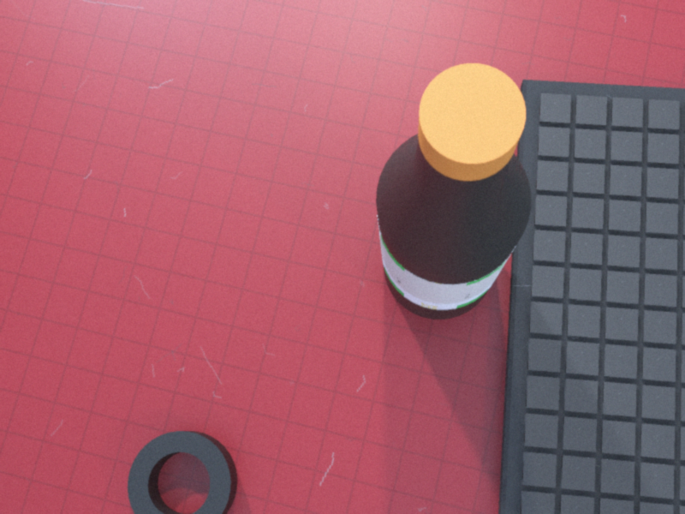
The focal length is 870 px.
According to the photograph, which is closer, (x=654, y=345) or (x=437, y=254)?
(x=437, y=254)

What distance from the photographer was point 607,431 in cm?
43.2

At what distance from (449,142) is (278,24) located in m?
0.289

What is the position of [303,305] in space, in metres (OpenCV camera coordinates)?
(-0.021, 0.026, 0.472)

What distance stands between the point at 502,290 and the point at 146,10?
0.264m

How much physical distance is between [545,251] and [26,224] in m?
0.288

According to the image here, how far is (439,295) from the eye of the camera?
0.384 meters

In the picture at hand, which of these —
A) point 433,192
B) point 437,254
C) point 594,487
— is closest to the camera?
point 433,192

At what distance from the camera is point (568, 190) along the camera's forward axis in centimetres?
46.0

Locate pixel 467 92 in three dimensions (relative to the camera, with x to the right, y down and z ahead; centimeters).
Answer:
(3.6, -4.7, 24.6)

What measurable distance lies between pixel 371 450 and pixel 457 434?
0.046m

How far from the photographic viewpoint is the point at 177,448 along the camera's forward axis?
0.443 meters

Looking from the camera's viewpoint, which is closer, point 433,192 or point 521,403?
point 433,192

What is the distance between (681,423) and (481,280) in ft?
0.499

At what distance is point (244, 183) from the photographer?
0.488 meters

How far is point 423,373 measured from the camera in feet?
1.511

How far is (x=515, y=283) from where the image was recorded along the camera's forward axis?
45.3 centimetres

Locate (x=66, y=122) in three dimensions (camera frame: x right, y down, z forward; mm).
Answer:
(-160, -78, 502)

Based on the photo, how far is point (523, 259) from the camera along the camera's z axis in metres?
0.455

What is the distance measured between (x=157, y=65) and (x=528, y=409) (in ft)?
0.934

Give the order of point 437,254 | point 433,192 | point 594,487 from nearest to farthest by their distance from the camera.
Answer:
1. point 433,192
2. point 437,254
3. point 594,487

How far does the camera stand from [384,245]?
36.4 centimetres
